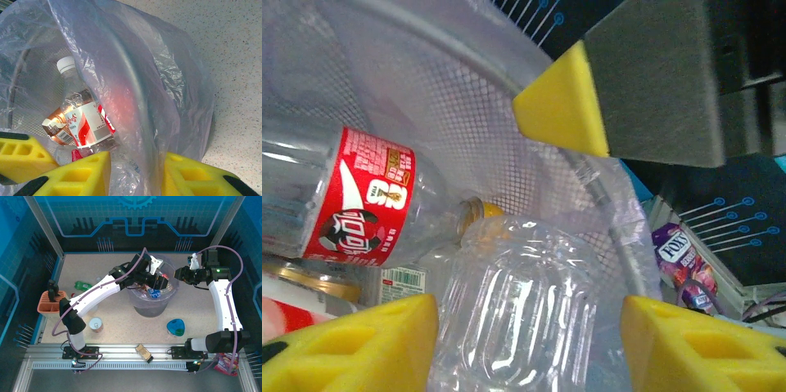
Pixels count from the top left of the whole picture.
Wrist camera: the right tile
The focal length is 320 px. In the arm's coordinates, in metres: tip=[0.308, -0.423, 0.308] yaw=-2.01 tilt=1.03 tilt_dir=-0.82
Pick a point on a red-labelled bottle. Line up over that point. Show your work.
Red-labelled bottle: at (352, 205)
Where the gripper would land: (486, 319)
Gap right in the picture ≈ -0.052 m
Gap up in the picture ≈ 0.038 m
Picture right, in the arm's axes = (cos(yaw), sin(yaw)) = (cos(-2.01), sin(-2.01)) = (-0.425, -0.905)
Picture up, in the arm's axes = (-sin(yaw), cos(yaw)) = (0.905, -0.425)
Move = gap right × picture right + gap up × picture up = -0.052 × (-0.425, -0.905) + 0.038 × (0.905, -0.425) = (0.056, 0.031) m
Goal = tip + move = (0.308, -0.423) + (0.056, 0.031) = (0.364, -0.392) m
Length of the move = √(0.056² + 0.031²) = 0.064 m
Lined up to begin with (within 0.02 m)? 0.064 ≥ 0.02, so no
